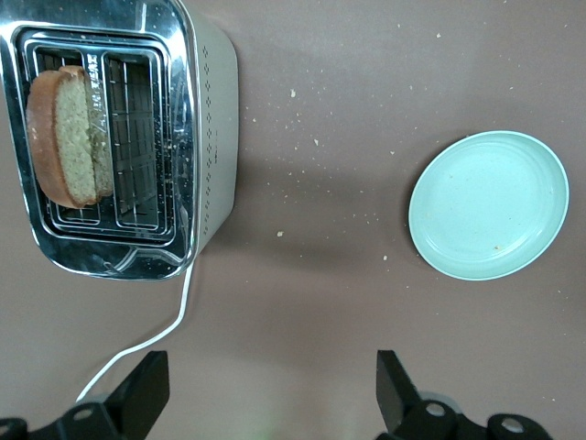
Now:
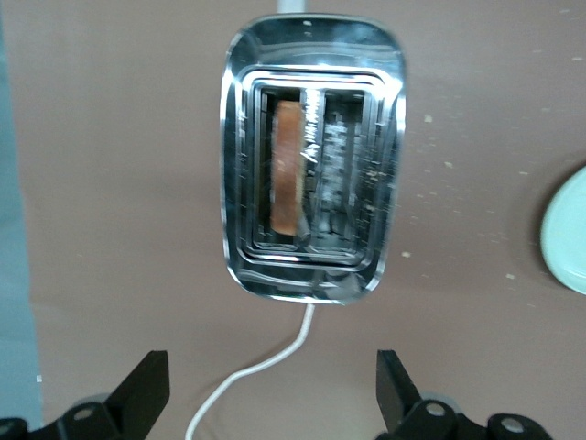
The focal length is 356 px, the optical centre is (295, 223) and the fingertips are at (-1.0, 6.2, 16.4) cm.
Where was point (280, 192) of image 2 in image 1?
[37, 162]
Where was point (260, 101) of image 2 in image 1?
[42, 64]
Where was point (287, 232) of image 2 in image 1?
[66, 204]
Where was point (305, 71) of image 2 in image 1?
[80, 32]
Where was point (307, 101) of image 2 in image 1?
[89, 66]
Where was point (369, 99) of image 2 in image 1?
[154, 66]
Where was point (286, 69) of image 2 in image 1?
[60, 28]
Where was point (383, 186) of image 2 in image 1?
[179, 159]
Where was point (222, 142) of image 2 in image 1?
[7, 109]
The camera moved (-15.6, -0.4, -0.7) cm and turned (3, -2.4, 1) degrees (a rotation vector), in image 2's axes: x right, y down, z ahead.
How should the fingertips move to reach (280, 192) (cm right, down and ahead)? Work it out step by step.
In image 1: (37, 162)
Lens distortion: small
Without the rotation = (37, 162) rotated by (-3, 2.4, -1) degrees = (60, 187)
Disparity in x = 60 − 280 = -220 px
Pixels from centre = 60 − 295 = -235 px
Depth = (focal length × move right − pixels from centre × move ahead) / disparity = (356 × (-15.6) − (-235) × (-0.7)) / (-220) = (-5553.6 − 164.5) / (-220) = -5718.1 / (-220) = 26.0 cm
Right of the camera = (x − centre x) × depth / focal length = (280 − 295) × 26.0 / 356 = -1.1 cm
Down from the camera = (y − centre y) × depth / focal length = (192 − 223) × 26.0 / 356 = -2.3 cm
From the fingertips = (right, down, depth) − fingertips = (-1.1, -2.3, 26.0) − (-1.0, 6.2, 16.4) = (-0.1, -8.5, 9.6) cm
Between the fingers? no
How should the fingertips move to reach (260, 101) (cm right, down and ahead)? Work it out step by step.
In image 1: (42, 64)
Lens distortion: small
Without the rotation = (42, 64) rotated by (-3, 2.4, -1) degrees = (66, 94)
Disparity in x = 66 − 260 = -194 px
Pixels from centre = 66 − 295 = -229 px
Depth = (focal length × move right − pixels from centre × move ahead) / disparity = (356 × (-15.6) − (-229) × (-0.7)) / (-194) = (-5553.6 − 160.3) / (-194) = -5713.9 / (-194) = 29.5 cm
Right of the camera = (x − centre x) × depth / focal length = (260 − 295) × 29.5 / 356 = -2.9 cm
Down from the camera = (y − centre y) × depth / focal length = (101 − 223) × 29.5 / 356 = -10.1 cm
From the fingertips = (right, down, depth) − fingertips = (-2.9, -10.1, 29.5) − (-1.0, 6.2, 16.4) = (-1.9, -16.3, 13.1) cm
Between the fingers? no
